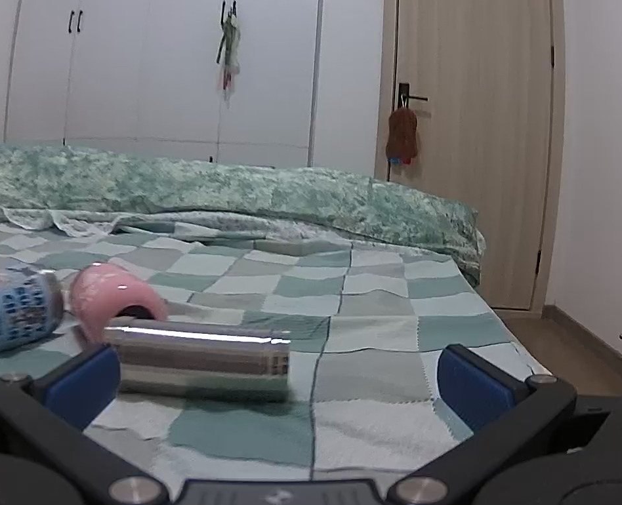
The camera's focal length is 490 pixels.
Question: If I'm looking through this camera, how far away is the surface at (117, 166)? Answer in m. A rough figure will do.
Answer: 1.21 metres.

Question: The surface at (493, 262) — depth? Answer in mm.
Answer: 2241 millimetres.

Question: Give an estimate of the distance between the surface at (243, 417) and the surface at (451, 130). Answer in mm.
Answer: 2059 millimetres.

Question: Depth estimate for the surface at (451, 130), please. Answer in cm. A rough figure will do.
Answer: 215 centimetres.

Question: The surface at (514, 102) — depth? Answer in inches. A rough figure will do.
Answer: 83 inches.

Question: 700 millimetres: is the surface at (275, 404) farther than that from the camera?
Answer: No.

